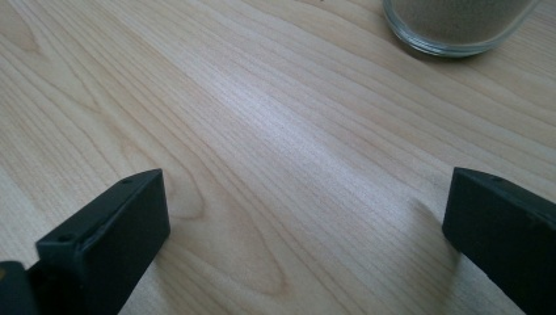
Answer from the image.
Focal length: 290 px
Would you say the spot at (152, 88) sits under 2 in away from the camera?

nope

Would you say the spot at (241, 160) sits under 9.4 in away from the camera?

yep

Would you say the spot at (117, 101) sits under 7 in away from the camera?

yep

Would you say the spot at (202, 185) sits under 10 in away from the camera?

yep

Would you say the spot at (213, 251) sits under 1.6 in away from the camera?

nope

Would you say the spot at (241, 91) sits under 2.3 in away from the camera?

nope

